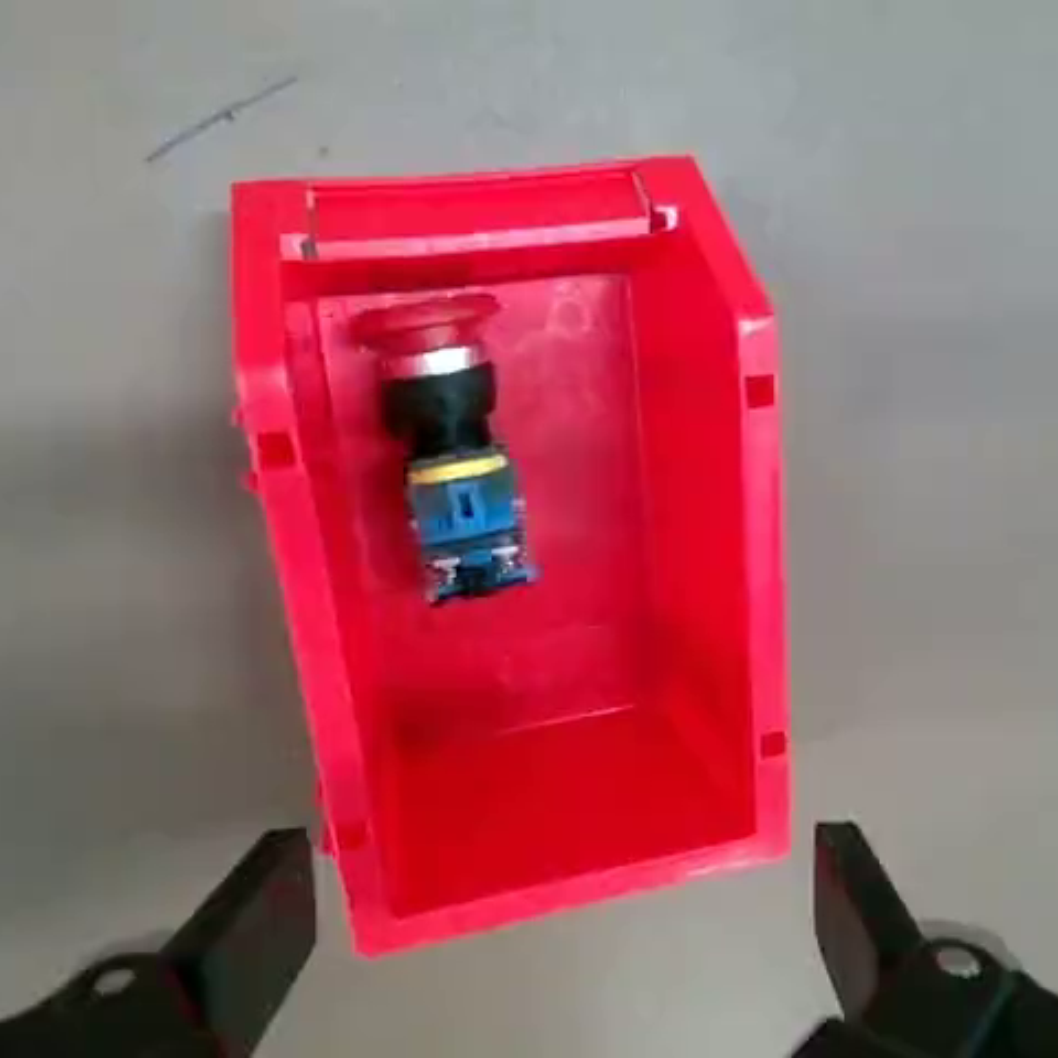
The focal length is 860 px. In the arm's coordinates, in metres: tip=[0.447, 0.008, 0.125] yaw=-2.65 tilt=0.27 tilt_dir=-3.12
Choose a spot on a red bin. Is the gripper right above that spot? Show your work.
Red bin: at (713, 549)
Where the gripper would land: (501, 626)
Gap right in the image ≈ 0.049 m
Gap up in the image ≈ 0.034 m
Image right, in the arm's axes = (cos(yaw), sin(yaw)) = (cos(-2.65), sin(-2.65)) = (-0.882, -0.472)
Image up, in the arm's axes = (-sin(yaw), cos(yaw)) = (0.472, -0.882)
Move = gap right × image right + gap up × image up = 0.049 × (-0.882, -0.472) + 0.034 × (0.472, -0.882) = (-0.027, -0.053) m
Goal = tip + move = (0.447, 0.008) + (-0.027, -0.053) = (0.420, -0.045) m
Distance to move = √((-0.027)² + (-0.053)²) = 0.059 m
Lined up (within 0.02 m)? 0.059 ≥ 0.02, so no
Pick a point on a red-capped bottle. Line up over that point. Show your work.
Red-capped bottle: at (450, 470)
Where the gripper would land: (501, 626)
Gap right in the image ≈ -0.013 m
Gap up in the image ≈ 0.054 m
Image right, in the arm's axes = (cos(yaw), sin(yaw)) = (cos(-2.65), sin(-2.65)) = (-0.882, -0.472)
Image up, in the arm's axes = (-sin(yaw), cos(yaw)) = (0.472, -0.882)
Move = gap right × image right + gap up × image up = -0.013 × (-0.882, -0.472) + 0.054 × (0.472, -0.882) = (0.037, -0.041) m
Goal = tip + move = (0.447, 0.008) + (0.037, -0.041) = (0.484, -0.033) m
Distance to move = √(0.037² + (-0.041)²) = 0.055 m
Lined up before moving (within 0.02 m)? 0.055 ≥ 0.02, so no
